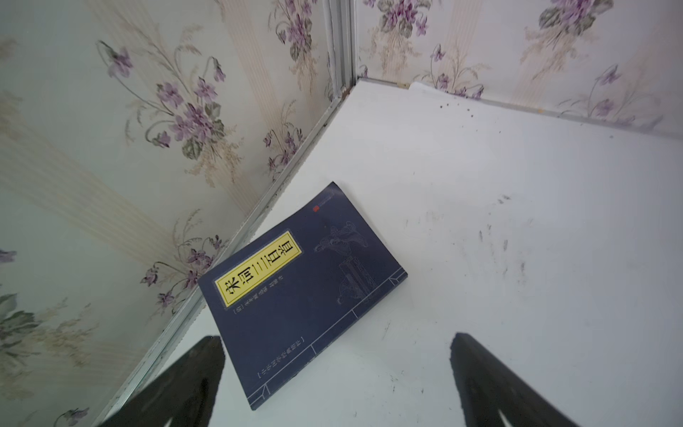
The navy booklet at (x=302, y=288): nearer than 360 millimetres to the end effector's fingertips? Yes.
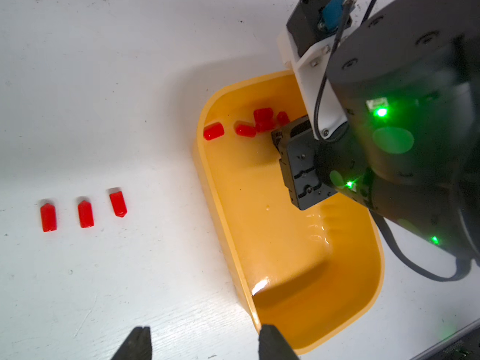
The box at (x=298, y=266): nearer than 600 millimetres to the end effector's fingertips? Yes.
